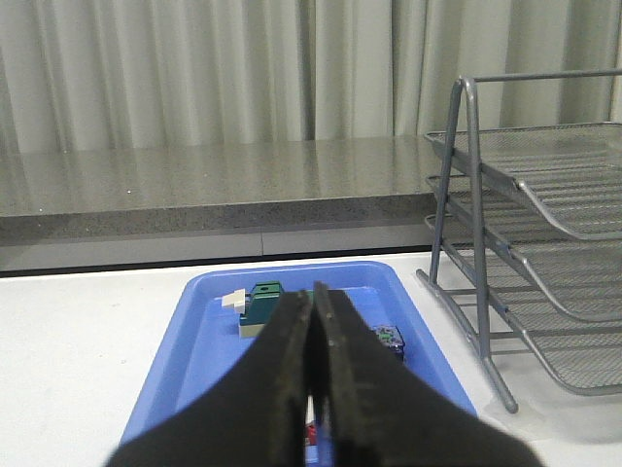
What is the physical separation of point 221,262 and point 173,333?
0.847 ft

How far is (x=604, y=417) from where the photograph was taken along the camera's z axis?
39.3cm

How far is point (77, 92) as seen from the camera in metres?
1.181

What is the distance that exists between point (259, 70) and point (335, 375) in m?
1.177

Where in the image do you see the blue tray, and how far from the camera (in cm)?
(195, 331), 52.9 cm

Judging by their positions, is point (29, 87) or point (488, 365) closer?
point (488, 365)

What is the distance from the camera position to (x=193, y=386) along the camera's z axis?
444mm

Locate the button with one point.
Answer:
[389, 339]

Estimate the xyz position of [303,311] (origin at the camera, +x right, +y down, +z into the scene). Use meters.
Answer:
(-0.002, 0.022, 0.107)

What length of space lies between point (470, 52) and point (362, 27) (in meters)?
0.283

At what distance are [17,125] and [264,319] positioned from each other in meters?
1.008

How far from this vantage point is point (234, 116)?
47.68 inches

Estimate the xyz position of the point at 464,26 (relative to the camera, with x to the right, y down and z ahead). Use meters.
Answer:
(0.377, -0.459, 1.190)

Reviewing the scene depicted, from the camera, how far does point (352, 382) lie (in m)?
0.074

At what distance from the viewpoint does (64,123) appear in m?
1.224

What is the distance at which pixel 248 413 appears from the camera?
2.64 inches

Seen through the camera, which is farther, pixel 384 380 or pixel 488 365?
pixel 488 365

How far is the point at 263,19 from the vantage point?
3.831 feet

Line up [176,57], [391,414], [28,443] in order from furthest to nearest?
[176,57], [28,443], [391,414]
